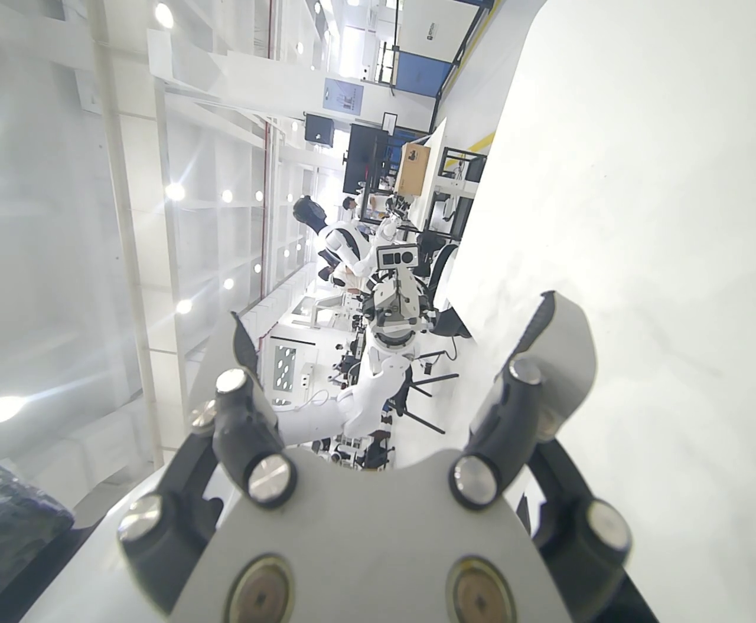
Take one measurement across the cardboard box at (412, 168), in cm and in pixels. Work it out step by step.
Actual size ≈ 32.2 cm
Edge pixels: (408, 195), (416, 145)
Size in pixels = √((416 − 408)² + (195 − 145)²) = 51 px
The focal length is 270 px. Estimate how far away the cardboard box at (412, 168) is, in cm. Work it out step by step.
Depth = focal length × actual size ÷ size in pixels = 270 × 32.2 ÷ 51 = 170.5 cm
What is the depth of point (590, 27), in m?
0.324
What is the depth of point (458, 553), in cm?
5.4
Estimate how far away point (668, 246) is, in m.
0.202
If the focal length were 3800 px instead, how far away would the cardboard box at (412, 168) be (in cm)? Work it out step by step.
Depth = focal length × actual size ÷ size in pixels = 3800 × 32.2 ÷ 51 = 2399.2 cm
